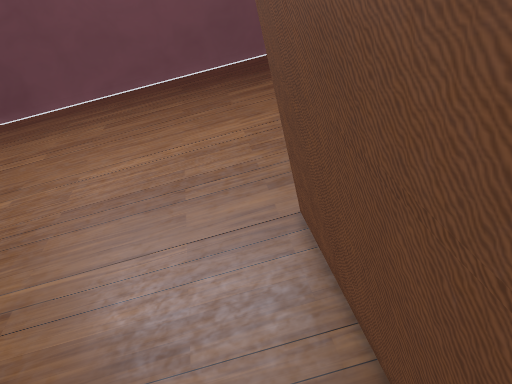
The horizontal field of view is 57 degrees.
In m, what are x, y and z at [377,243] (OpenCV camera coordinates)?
(0.213, 0.090, 0.833)

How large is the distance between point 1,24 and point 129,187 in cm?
306.0

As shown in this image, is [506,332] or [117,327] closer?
[506,332]

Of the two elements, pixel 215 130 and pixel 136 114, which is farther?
pixel 136 114

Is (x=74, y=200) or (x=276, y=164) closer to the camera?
(x=276, y=164)

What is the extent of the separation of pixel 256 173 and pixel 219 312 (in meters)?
0.96

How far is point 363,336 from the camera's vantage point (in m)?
1.19

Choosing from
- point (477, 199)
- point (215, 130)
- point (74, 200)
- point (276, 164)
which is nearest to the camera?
point (477, 199)

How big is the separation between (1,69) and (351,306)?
14.961 feet

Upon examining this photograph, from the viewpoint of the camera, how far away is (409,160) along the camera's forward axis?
0.58 metres

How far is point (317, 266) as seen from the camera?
149.3 centimetres

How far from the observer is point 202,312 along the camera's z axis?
1420 mm

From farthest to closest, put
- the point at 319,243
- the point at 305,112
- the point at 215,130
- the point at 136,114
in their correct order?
the point at 136,114
the point at 215,130
the point at 319,243
the point at 305,112

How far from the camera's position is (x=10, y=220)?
2.43m

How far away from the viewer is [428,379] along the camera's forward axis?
75.2 centimetres

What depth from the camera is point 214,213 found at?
1.98m

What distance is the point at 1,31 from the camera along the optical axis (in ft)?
14.69

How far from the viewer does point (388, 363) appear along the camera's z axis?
3.313ft

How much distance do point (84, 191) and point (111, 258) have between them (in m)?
0.84

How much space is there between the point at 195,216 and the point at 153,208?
27.1 centimetres

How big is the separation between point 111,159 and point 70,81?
2.23 meters

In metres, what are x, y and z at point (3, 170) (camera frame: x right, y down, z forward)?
(-1.739, -0.148, 3.278)

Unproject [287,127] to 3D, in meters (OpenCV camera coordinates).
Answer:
(0.102, -0.210, 1.549)
